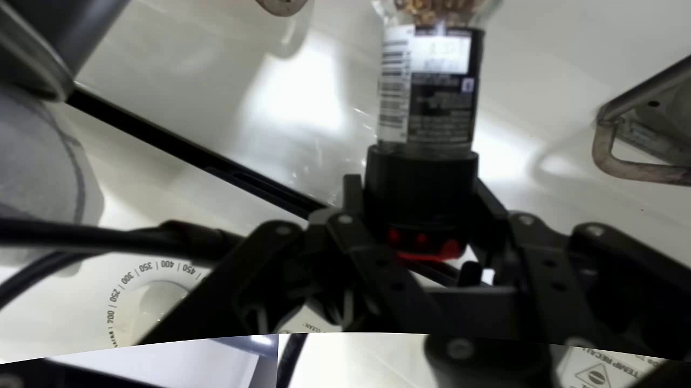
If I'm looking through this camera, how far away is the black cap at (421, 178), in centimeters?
Roughly 14.5 cm.

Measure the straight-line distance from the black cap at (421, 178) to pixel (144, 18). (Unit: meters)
That's roughly 0.208 m.

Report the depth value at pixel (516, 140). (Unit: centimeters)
Around 26.9 cm.

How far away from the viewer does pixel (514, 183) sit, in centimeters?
Estimated at 28.4 cm.

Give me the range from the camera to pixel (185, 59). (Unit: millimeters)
Somewhere near 252 mm.

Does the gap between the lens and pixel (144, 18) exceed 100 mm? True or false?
true

